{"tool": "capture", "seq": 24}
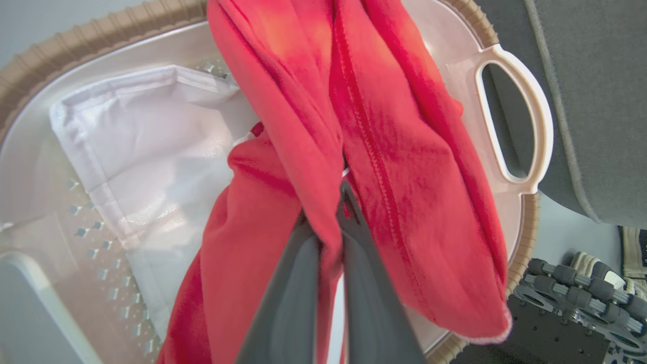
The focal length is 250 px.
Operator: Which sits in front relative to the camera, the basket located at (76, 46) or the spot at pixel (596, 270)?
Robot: That would be the basket located at (76, 46).
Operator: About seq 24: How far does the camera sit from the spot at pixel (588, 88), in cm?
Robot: 23.8 centimetres or so.
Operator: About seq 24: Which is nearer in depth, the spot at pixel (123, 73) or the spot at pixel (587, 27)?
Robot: Closer: the spot at pixel (123, 73)
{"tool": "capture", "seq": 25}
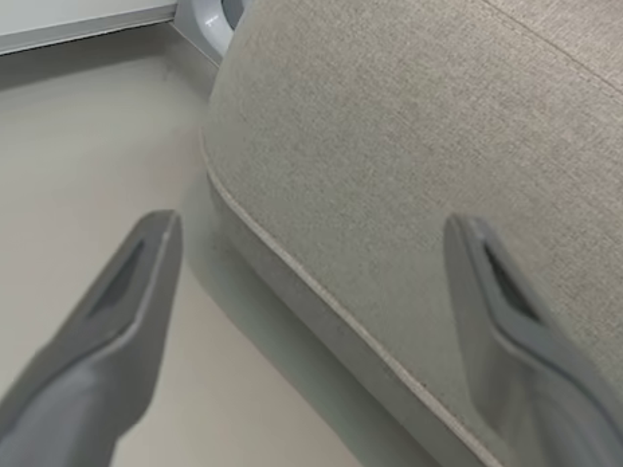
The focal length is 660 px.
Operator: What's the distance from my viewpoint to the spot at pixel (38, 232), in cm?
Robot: Maybe 52.8 centimetres.
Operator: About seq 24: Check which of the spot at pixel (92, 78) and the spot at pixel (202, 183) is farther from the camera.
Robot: the spot at pixel (202, 183)
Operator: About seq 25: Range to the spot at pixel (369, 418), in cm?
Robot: Roughly 52.8 centimetres.
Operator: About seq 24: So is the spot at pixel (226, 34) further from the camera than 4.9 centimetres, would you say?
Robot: yes
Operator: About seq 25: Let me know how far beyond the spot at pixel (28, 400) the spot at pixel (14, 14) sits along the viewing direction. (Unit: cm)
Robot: The spot at pixel (14, 14) is farther by 47.5 centimetres.
